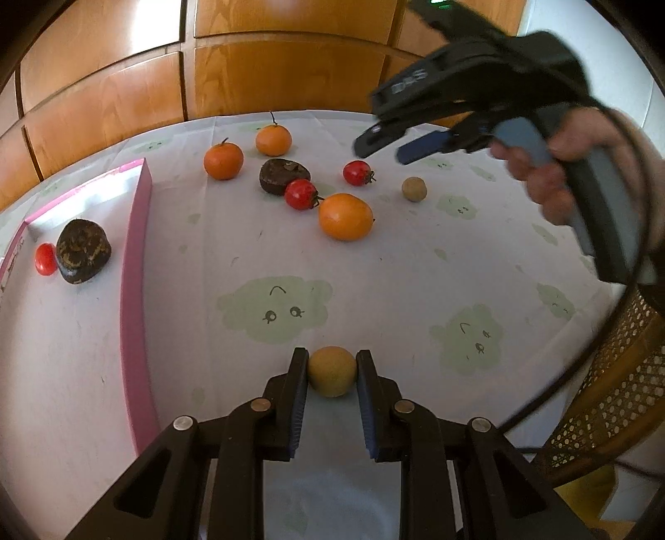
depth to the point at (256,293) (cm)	15
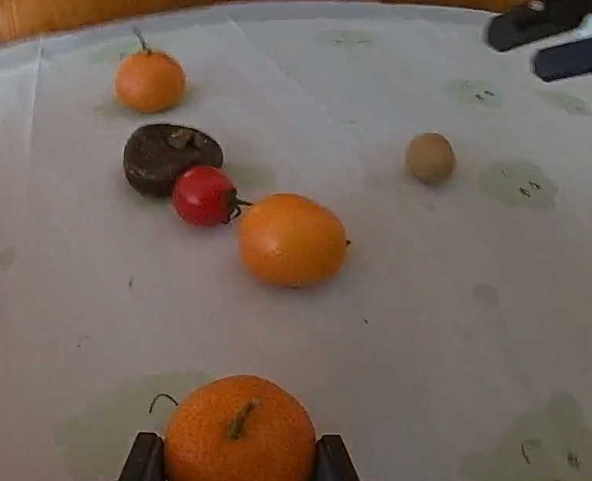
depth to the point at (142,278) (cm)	17
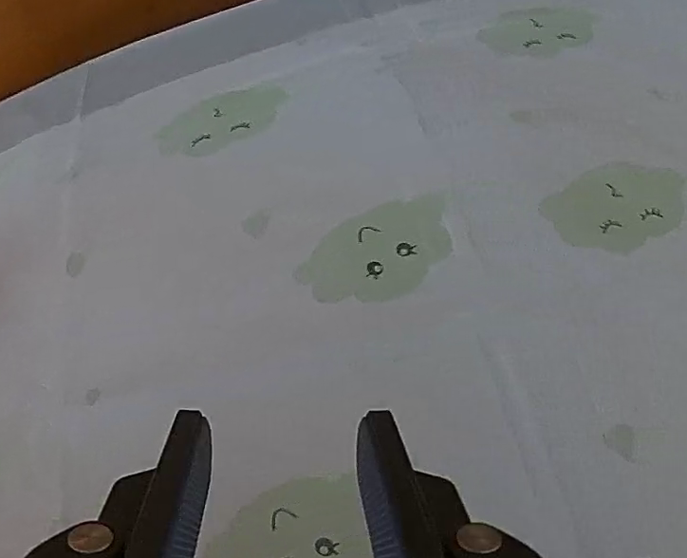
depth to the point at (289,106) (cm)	29
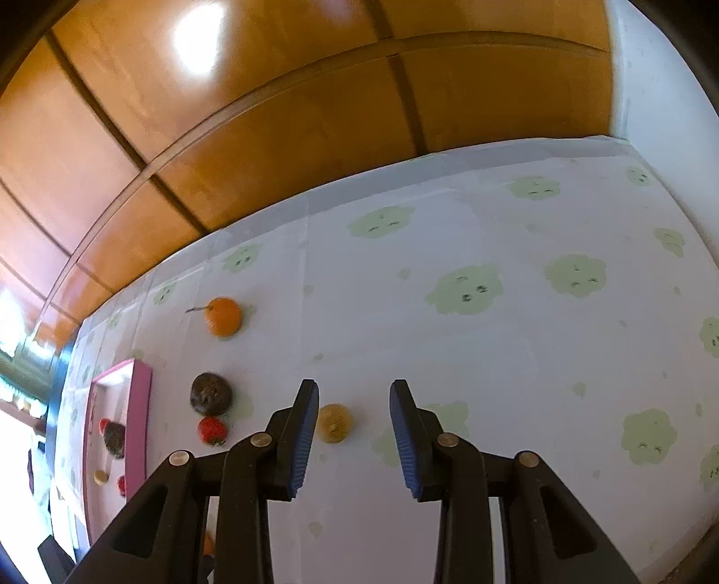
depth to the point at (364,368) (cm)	21
